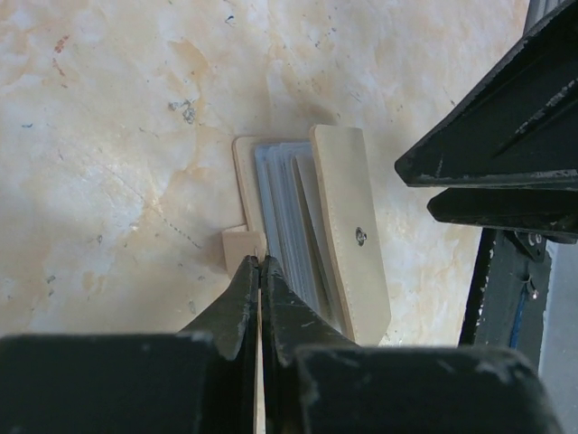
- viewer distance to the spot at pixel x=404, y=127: 11.2 inches
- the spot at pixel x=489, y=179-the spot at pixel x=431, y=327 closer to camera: the spot at pixel x=489, y=179
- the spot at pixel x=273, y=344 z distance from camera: 2.8 inches
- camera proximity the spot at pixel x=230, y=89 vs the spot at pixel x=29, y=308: the spot at pixel x=29, y=308
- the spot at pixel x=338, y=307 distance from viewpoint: 6.9 inches
